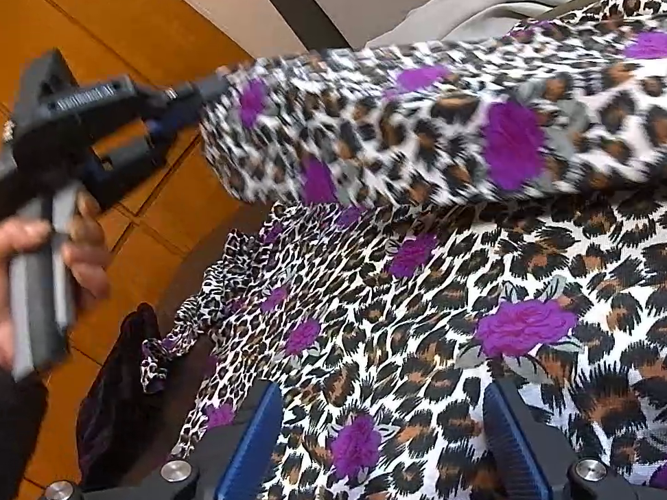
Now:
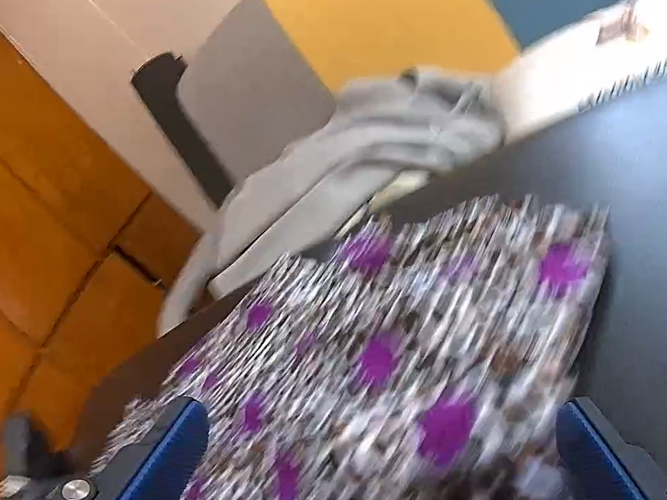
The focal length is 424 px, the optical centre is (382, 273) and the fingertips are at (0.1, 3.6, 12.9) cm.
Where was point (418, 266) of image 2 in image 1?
[586, 40]
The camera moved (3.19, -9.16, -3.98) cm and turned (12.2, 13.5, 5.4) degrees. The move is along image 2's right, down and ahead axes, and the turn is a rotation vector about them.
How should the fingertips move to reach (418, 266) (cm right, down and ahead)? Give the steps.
Match in image 1: (586, 40)
Lens distortion: too large to triangulate
Depth by eye ≈ 27.8 cm
Right of the camera = (x − centre x) × depth ÷ focal length = (418 − 382) × 27.8 ÷ 424 = 2.4 cm
Down from the camera = (y − centre y) × depth ÷ focal length = (266 − 273) × 27.8 ÷ 424 = -0.5 cm
Offset = (right, down, depth) − fingertips = (2.4, -0.5, 27.8) − (0.1, 3.6, 12.9) = (2.3, -4.1, 14.9) cm
If I closed now, would that point be between the fingertips? no
